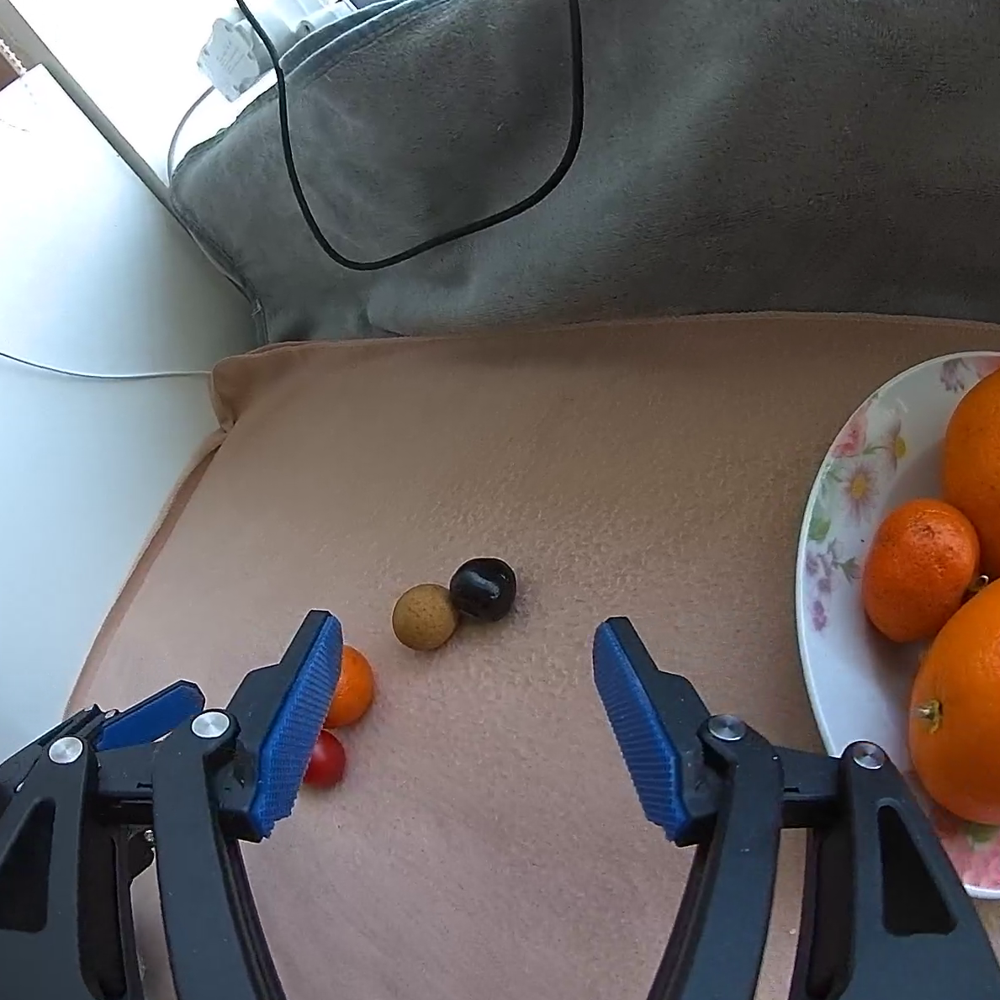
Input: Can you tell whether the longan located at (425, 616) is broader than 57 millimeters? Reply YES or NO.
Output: NO
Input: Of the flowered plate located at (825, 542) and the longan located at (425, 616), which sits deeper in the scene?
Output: The longan is deeper.
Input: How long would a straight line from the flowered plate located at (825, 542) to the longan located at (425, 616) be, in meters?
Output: About 0.14 meters apart.
